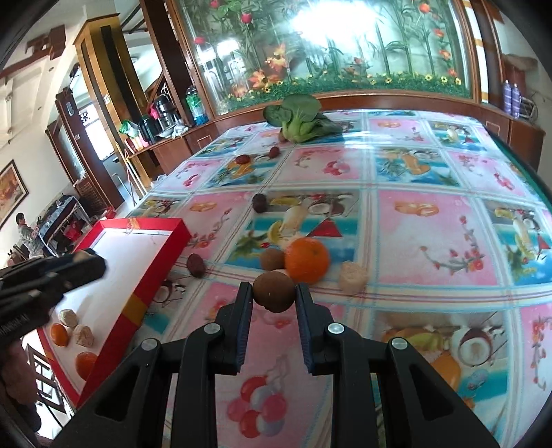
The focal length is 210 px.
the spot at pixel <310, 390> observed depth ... 10.4 cm.
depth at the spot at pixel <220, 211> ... 28.6 cm.
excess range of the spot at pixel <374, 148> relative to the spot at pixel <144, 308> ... 13.4 cm.
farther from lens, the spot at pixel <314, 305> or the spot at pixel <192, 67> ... The spot at pixel <192, 67>.
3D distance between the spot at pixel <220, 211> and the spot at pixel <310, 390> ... 24.2 cm.
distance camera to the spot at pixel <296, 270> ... 15.4 cm.
